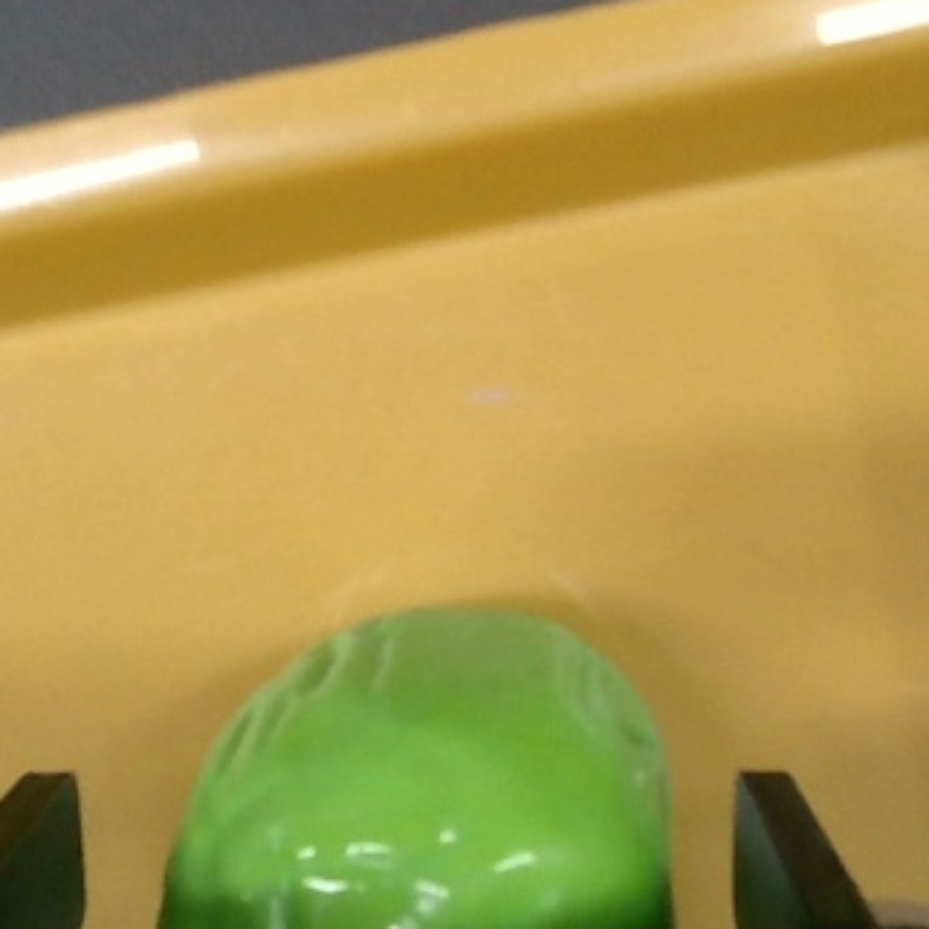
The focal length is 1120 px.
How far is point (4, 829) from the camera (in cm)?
13.4
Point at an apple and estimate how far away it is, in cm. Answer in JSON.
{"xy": [418, 834], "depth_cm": 12.6}
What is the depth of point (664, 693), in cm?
18.5
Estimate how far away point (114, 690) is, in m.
0.186
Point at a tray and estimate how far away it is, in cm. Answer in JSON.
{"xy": [395, 154], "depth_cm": 16.4}
